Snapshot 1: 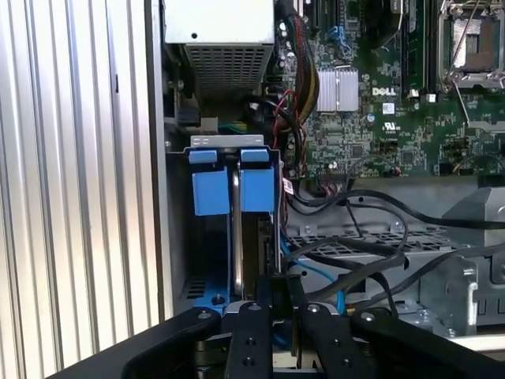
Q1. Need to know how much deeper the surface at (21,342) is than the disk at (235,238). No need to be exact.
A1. approx. 14 cm

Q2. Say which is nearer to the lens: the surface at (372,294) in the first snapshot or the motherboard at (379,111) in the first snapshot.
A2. the surface at (372,294) in the first snapshot

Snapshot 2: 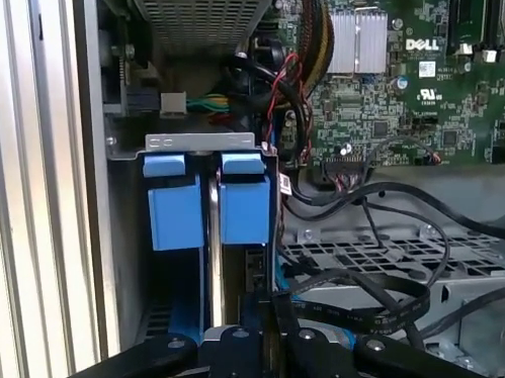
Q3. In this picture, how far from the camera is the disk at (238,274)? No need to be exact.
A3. approx. 18 cm

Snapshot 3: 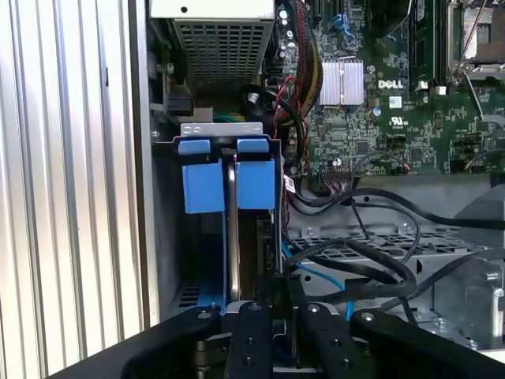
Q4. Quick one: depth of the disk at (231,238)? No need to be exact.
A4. approx. 18 cm

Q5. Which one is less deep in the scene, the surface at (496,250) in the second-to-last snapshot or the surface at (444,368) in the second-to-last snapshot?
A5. the surface at (444,368) in the second-to-last snapshot

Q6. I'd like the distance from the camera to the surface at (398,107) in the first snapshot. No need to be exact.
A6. approx. 33 cm

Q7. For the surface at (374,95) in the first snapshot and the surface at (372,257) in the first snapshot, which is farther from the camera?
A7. the surface at (374,95) in the first snapshot

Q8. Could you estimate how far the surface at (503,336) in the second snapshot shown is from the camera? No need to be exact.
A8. approx. 22 cm

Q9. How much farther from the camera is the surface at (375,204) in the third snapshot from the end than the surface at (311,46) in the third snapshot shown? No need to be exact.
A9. 12 cm

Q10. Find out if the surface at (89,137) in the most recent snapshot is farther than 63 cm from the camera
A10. no

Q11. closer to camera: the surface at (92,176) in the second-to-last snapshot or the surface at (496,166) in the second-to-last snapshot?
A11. the surface at (92,176) in the second-to-last snapshot

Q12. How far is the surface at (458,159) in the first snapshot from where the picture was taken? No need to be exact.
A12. approx. 34 cm

